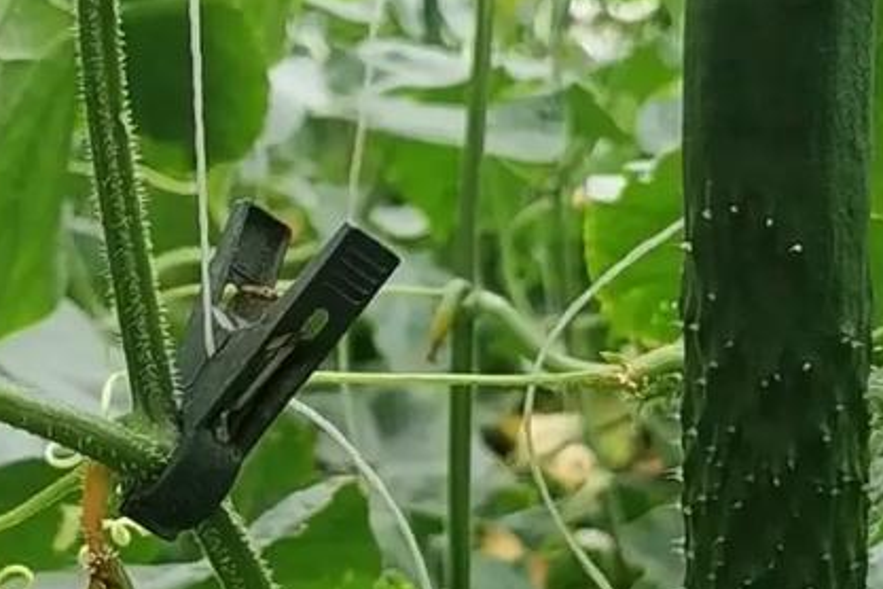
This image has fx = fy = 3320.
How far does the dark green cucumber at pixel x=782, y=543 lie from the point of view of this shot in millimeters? 484 millimeters.
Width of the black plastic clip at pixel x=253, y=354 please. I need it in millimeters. Roughly 20 millimeters.
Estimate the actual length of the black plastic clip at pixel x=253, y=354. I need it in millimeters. It's 54 millimeters long.
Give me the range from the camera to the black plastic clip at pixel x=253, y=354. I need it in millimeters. About 494 millimeters.
